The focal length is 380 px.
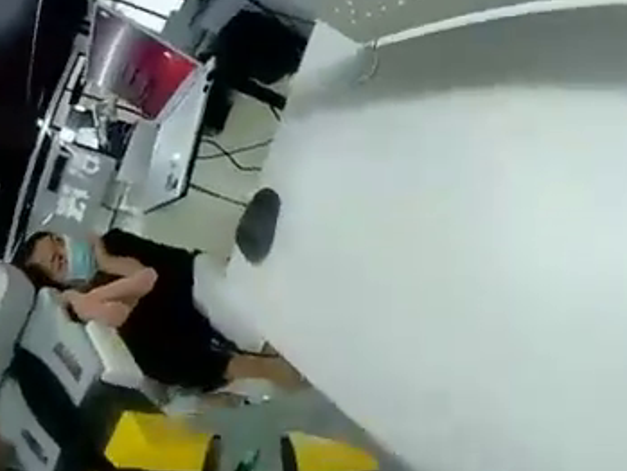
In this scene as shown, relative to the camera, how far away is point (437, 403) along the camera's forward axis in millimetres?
237

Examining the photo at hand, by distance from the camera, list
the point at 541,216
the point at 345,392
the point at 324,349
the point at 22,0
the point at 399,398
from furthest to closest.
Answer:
the point at 22,0 → the point at 324,349 → the point at 345,392 → the point at 399,398 → the point at 541,216

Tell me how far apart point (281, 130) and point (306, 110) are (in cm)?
6.4

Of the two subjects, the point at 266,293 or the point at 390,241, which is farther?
the point at 266,293

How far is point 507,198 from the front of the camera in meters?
0.243

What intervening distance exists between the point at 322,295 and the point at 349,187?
114 millimetres

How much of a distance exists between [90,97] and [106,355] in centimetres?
534.4

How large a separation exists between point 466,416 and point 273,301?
0.916 feet

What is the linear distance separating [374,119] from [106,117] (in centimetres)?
449.5

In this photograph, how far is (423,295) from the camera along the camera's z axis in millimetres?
280

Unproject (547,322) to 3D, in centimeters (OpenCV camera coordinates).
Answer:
(14.4, 4.9, 19.5)

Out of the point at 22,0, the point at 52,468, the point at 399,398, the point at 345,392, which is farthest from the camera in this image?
the point at 22,0

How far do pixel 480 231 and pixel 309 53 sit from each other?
44.6cm

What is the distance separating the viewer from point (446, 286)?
266 mm

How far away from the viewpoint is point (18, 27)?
434 mm

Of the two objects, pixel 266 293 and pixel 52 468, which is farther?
pixel 266 293

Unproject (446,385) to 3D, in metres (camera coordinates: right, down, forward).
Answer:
(0.095, 0.100, 0.237)

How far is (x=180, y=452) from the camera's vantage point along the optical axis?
2.96 inches

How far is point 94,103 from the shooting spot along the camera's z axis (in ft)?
13.825

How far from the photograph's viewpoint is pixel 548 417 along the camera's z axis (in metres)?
0.171

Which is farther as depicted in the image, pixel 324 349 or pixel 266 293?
pixel 266 293

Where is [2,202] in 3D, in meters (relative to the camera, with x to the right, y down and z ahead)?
(-4.474, -0.569, 4.173)

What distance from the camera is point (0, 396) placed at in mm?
124
